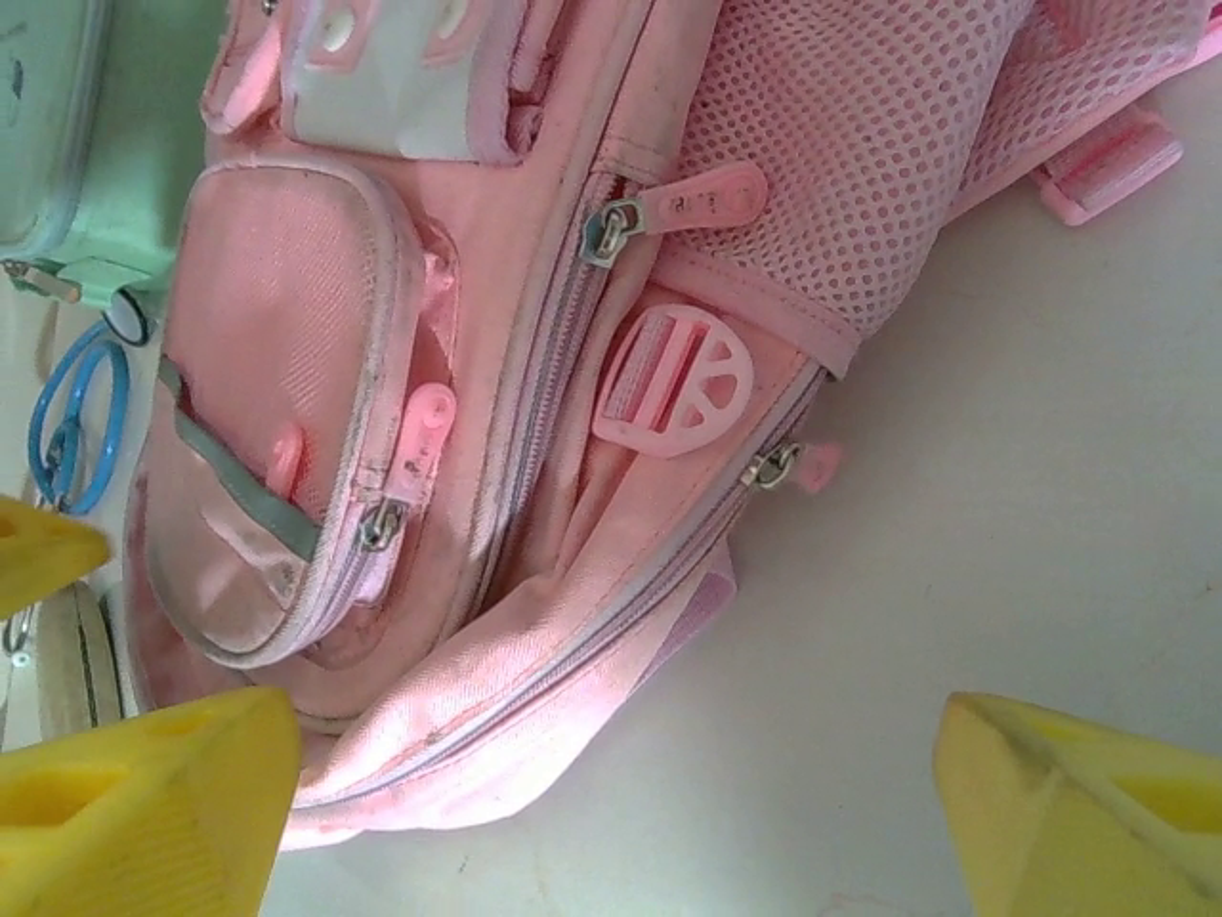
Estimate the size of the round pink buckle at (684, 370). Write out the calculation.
Actual size ≈ 3.3 cm
Endpoints: (652, 456), (706, 311)
Size in pixels = √((706 - 652)² + (456 - 311)²) = 155 px
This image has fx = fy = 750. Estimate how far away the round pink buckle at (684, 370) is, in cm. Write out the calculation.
Distance from the camera = focal length × actual size / size in pixels = 750 × 3.3 / 155 = 16.0 cm
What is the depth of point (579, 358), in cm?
17.1
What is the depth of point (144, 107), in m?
0.41
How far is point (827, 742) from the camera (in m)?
0.20
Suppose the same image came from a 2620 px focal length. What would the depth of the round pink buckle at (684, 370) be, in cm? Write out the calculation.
Distance from the camera = focal length × actual size / size in pixels = 2620 × 3.3 / 155 = 55.8 cm
